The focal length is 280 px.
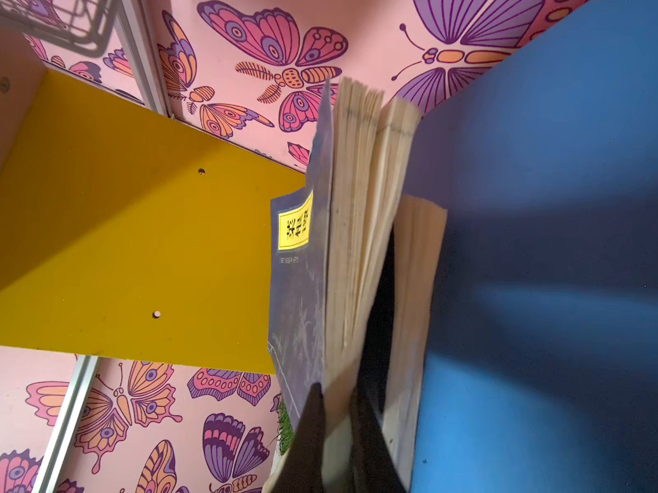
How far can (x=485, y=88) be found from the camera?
13.8 cm

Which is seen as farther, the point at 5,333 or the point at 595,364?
the point at 5,333

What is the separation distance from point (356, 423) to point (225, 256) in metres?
0.228

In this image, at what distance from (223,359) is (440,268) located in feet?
0.713

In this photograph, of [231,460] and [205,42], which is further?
[231,460]

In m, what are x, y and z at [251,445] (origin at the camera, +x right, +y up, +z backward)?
(-0.180, -0.437, -0.664)

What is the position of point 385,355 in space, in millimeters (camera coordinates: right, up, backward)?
(25, -44, -121)

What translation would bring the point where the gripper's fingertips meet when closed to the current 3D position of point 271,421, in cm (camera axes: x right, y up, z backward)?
(-13.9, -34.7, -58.9)

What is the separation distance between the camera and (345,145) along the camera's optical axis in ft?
0.274

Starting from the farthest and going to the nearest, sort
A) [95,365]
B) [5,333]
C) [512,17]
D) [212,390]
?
[212,390]
[95,365]
[512,17]
[5,333]

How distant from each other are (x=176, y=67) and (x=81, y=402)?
576 mm

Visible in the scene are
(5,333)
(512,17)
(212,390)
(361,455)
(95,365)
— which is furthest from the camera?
(212,390)

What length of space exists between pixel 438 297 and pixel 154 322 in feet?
0.767

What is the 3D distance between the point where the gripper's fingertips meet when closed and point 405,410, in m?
0.048

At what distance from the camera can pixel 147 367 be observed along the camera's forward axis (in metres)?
0.585

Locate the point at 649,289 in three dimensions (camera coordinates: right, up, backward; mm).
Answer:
(84, -10, -71)

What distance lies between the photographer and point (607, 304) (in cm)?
7.8

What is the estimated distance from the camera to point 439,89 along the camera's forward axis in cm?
32.2

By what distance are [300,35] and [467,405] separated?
35.6 cm

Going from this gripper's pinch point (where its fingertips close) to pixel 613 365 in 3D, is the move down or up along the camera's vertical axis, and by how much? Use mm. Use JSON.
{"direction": "up", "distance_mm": 18}

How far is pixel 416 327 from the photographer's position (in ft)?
0.422

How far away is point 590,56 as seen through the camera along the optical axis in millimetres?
95

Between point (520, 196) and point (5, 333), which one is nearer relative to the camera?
point (520, 196)

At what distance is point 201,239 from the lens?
0.868ft

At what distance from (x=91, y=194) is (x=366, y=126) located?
25.5 cm

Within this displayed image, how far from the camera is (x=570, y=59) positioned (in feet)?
0.333

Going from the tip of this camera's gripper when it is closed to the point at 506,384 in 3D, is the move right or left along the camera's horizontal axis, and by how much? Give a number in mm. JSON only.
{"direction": "right", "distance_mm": 62}
